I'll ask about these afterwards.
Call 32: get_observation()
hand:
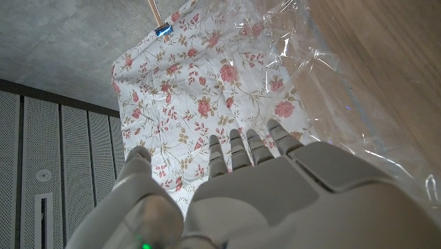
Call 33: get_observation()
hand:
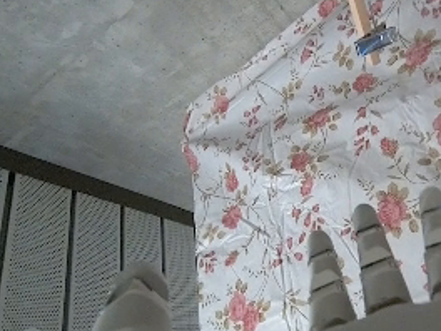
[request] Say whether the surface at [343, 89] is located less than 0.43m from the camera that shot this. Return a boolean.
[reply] false
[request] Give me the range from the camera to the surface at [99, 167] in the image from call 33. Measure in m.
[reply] approx. 1.702m
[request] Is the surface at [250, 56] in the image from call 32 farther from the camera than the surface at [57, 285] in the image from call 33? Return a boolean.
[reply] false
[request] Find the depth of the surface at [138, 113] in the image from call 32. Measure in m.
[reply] approx. 0.842m
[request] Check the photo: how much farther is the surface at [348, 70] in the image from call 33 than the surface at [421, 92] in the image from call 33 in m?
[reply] approx. 0.177m
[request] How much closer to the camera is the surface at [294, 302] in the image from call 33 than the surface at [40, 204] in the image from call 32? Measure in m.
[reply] 0.262m
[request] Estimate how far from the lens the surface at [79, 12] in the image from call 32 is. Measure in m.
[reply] approx. 0.815m
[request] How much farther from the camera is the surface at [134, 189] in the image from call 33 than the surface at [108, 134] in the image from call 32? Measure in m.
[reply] 0.313m
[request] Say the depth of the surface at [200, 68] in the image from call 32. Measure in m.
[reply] approx. 0.734m
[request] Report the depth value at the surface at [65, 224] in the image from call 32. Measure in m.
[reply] approx. 1.033m
